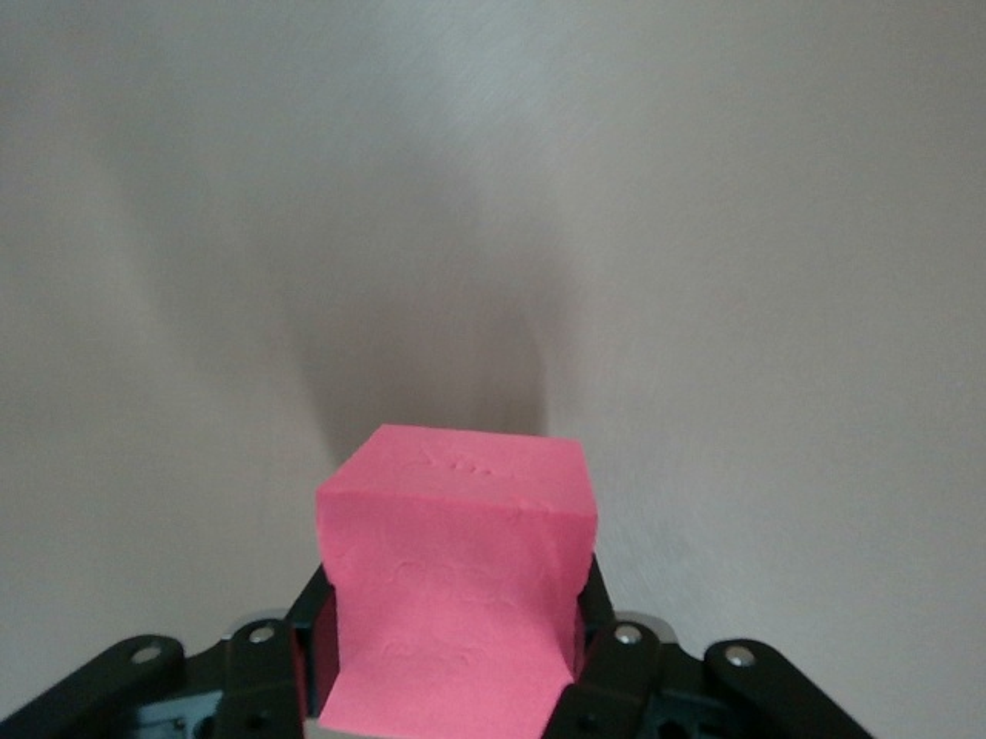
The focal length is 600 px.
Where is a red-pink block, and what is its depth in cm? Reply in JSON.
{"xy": [456, 535], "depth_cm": 12.7}
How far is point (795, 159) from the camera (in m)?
0.198
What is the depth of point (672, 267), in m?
0.204
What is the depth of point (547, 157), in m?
0.199
